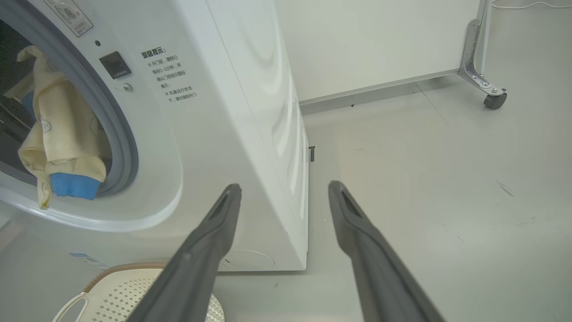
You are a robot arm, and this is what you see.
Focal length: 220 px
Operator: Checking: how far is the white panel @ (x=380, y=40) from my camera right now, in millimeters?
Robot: around 726 mm
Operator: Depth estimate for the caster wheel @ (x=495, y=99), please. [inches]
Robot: around 26.6 in
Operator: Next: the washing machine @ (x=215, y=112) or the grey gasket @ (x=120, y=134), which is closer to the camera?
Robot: the washing machine
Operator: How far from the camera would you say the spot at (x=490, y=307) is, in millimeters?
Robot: around 369 mm
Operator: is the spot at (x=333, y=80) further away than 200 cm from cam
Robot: nope
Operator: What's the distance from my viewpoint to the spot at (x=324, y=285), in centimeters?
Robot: around 47.3 cm
